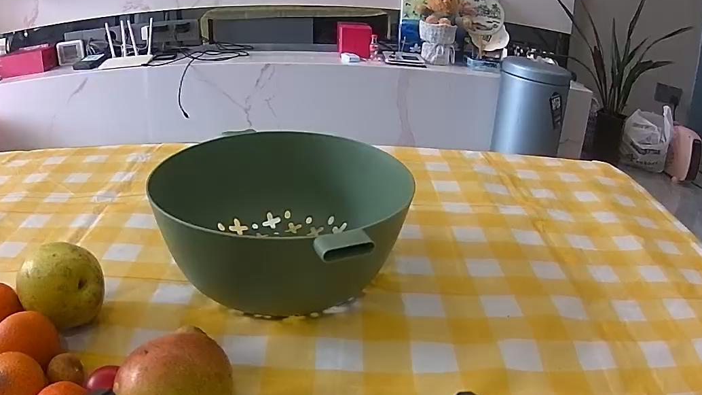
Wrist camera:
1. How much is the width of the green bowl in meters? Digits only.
0.158
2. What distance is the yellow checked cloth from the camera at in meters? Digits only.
0.389
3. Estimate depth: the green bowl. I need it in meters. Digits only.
0.470
